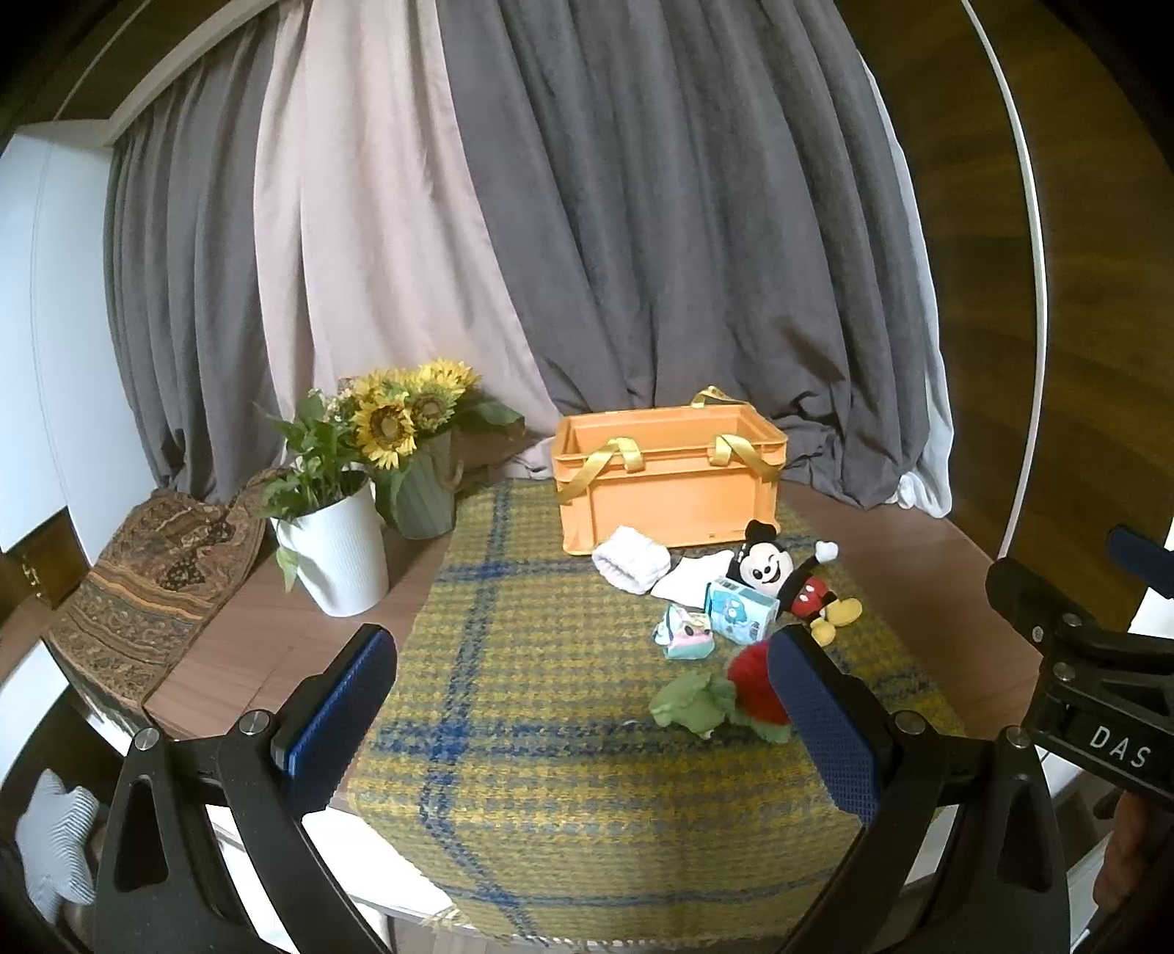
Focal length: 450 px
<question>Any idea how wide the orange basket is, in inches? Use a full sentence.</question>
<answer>The breadth of the orange basket is about 11.2 in.</answer>
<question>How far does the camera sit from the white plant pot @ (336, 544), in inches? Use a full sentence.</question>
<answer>The white plant pot @ (336, 544) sits 18.4 in from the camera.</answer>
